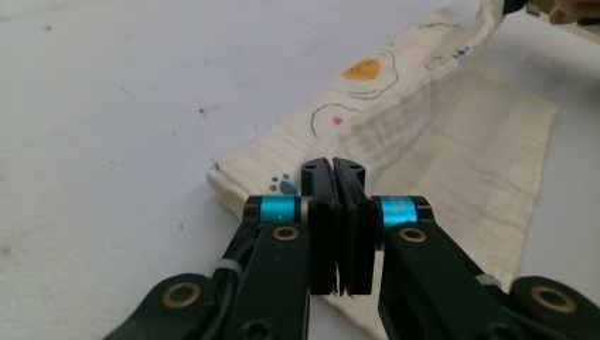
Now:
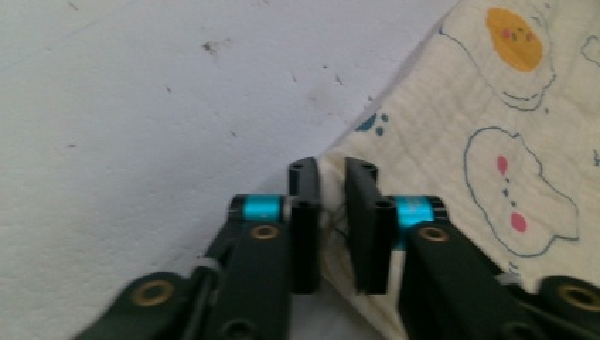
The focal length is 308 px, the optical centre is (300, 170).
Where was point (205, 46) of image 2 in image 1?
[200, 110]
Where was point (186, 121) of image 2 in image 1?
[183, 150]
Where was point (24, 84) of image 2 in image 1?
[91, 130]
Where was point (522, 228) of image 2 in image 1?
hidden
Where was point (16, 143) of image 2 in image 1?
[82, 160]
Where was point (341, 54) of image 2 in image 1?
[289, 114]
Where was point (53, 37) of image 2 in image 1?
[110, 106]
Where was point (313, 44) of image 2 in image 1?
[270, 109]
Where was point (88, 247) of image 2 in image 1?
[115, 215]
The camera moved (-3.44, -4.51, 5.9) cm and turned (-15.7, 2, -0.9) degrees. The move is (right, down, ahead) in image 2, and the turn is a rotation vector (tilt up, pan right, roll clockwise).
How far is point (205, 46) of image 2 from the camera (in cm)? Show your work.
In image 1: (200, 110)
Lens distortion: small
With the camera's turn undone = (200, 110) rotated by (15.7, -2, 0.9) degrees = (179, 12)
Parallax in y = 12 - 46 = -34 px
Pixels from centre = 12 - 170 = -158 px
Depth = (focal length * move down - pixels from centre * move ahead) / parallax = (308 * (-4.51) - (-158) * 5.9) / (-34) = (-1389.08 - (-932.2)) / (-34) = -456.88 / (-34) = 13.4 cm
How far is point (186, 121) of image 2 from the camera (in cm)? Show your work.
In image 1: (183, 150)
Lens distortion: small
With the camera's turn undone = (183, 150) rotated by (15.7, -2, 0.9) degrees = (164, 58)
Parallax in y = 58 - 121 = -63 px
Pixels from centre = 58 - 170 = -112 px
Depth = (focal length * move down - pixels from centre * move ahead) / parallax = (308 * (-4.51) - (-112) * 5.9) / (-63) = (-1389.08 - (-660.8)) / (-63) = -728.28 / (-63) = 11.6 cm
